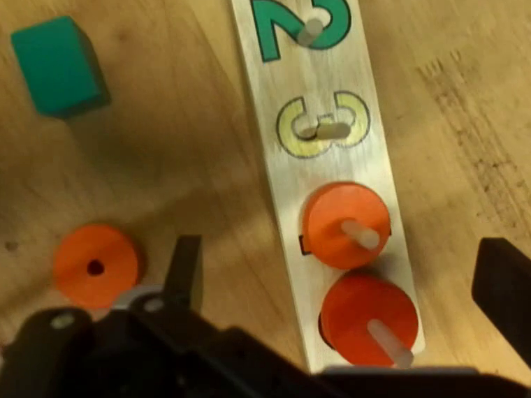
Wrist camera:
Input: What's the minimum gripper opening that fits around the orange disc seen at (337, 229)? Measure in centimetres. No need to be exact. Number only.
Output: 4
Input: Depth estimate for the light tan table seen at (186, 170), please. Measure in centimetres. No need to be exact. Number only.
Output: 23
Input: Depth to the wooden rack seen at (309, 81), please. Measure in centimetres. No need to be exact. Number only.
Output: 22
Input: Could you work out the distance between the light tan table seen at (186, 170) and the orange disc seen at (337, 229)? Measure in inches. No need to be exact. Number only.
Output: 3
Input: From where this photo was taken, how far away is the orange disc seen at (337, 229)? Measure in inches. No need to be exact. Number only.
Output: 9
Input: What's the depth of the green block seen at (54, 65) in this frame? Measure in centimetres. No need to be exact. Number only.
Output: 19
